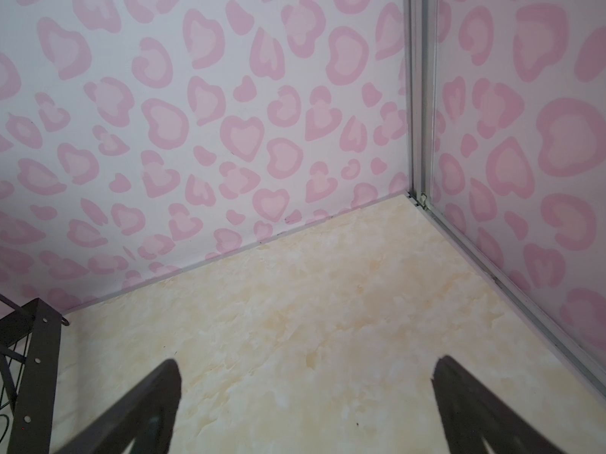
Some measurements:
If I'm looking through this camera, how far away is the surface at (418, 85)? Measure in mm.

I'd say 402 millimetres.

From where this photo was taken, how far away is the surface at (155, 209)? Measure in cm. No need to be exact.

Estimated at 48 centimetres.

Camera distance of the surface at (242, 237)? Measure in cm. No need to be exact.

54 centimetres from the camera.

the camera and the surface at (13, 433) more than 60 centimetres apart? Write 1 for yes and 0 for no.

0

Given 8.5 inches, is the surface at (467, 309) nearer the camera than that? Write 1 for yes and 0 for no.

0

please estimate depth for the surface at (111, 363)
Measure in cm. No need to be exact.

Estimated at 40 centimetres.

